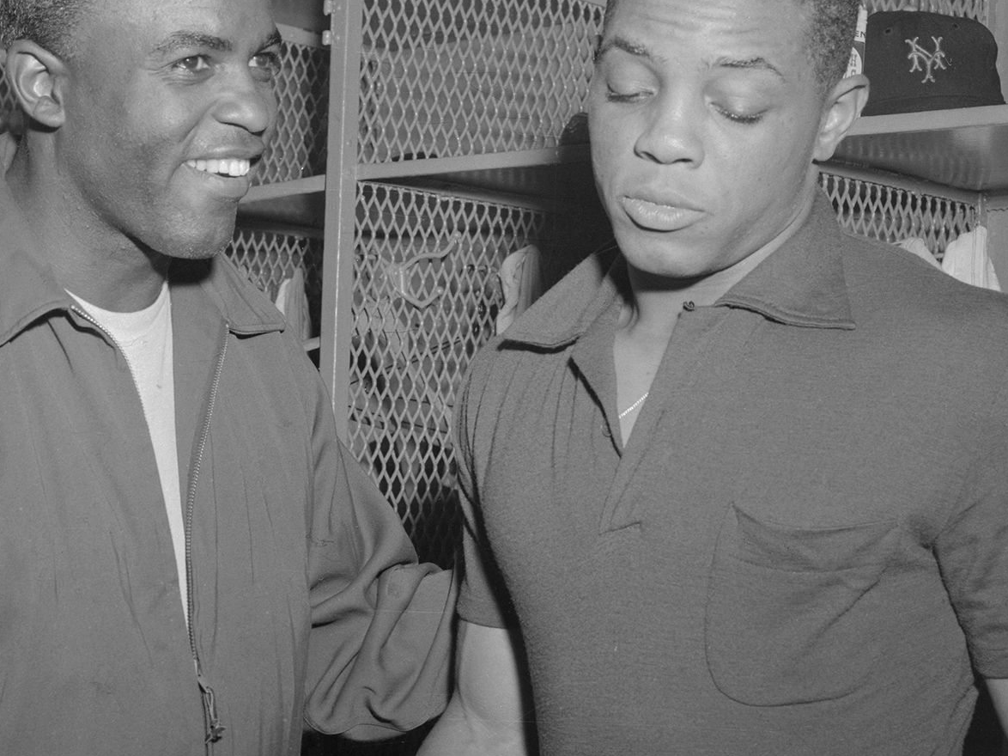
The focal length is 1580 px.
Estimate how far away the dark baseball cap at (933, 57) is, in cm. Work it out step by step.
Endpoints: (864, 64), (996, 64)
Physical size ≈ 20.2 cm
Size in the image = 996 − 864 = 132 px
Depth = focal length × physical size / size in the image = 1580 × 20.2 / 132 = 241.8 cm
